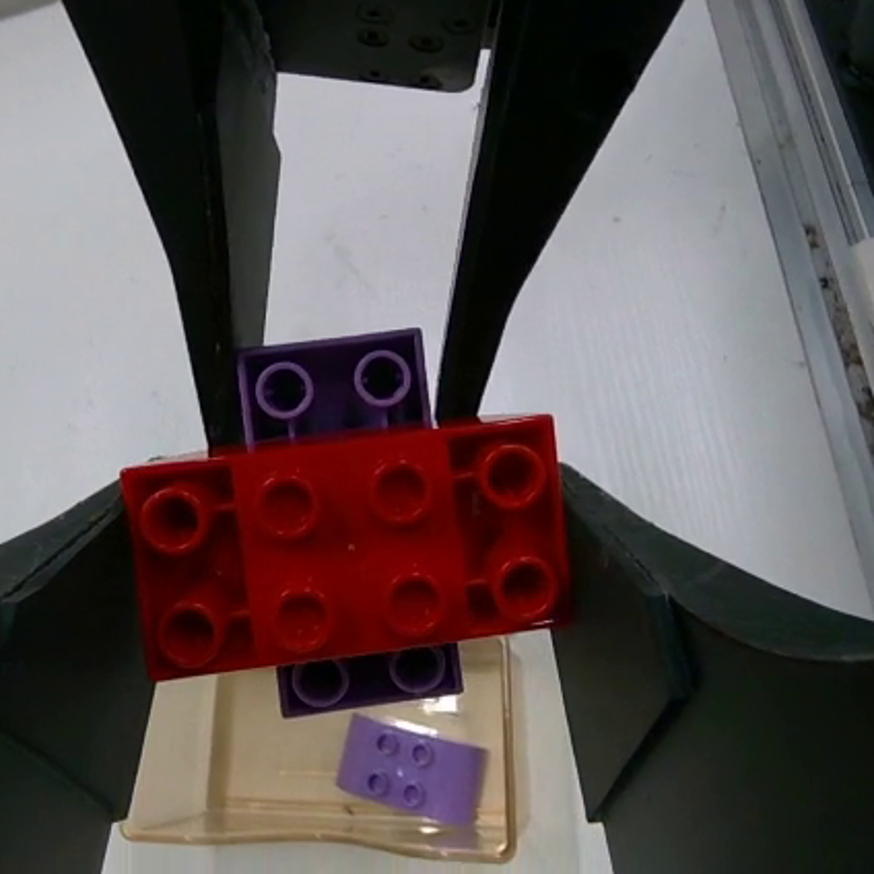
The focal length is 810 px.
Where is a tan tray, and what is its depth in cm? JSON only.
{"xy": [217, 792], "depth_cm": 37.9}
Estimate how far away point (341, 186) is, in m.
0.501
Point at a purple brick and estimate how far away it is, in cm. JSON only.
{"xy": [334, 386], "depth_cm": 13.8}
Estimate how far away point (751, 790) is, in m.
0.062
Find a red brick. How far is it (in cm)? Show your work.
Position in the image: (351, 545)
Endpoints: (137, 573), (562, 516)
Apparent span = √((562 − 137)² + (573 − 516)²) = 429 px
Physical span ≈ 6.3 cm
Distance from the camera = focal length × physical span / apparent span = 810 × 6.3 / 429 = 11.9 cm
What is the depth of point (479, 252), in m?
0.120
